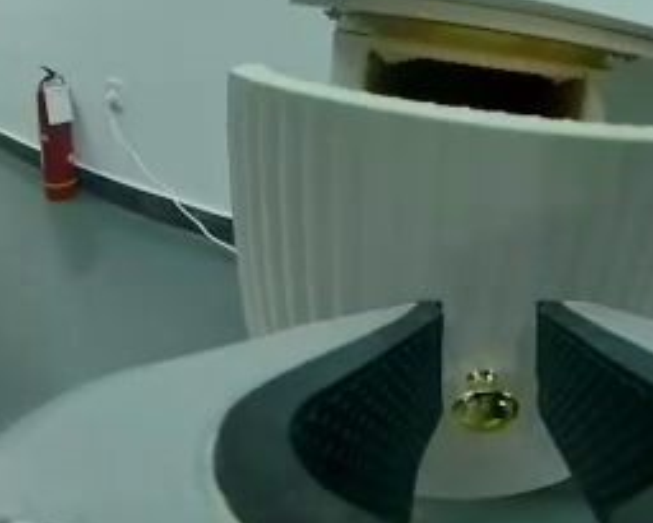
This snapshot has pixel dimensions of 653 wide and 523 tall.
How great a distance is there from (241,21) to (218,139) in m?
0.368

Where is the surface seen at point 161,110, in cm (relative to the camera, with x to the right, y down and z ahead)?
(-57.7, -45.2, 130.7)

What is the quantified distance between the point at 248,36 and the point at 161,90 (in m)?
0.409

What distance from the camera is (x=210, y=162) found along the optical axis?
130.3 centimetres

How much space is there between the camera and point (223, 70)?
1.111 meters

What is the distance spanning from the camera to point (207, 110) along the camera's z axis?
1210 mm

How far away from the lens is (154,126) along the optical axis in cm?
135.7

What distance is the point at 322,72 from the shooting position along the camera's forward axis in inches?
37.96

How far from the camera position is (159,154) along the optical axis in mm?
1405

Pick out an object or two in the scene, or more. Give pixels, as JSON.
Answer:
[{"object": "gold knob", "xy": [483, 404]}]

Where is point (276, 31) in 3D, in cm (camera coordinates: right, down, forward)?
(-17.6, -59.0, 97.2)

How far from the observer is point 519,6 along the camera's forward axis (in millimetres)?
212

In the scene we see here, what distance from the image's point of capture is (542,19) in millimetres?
213
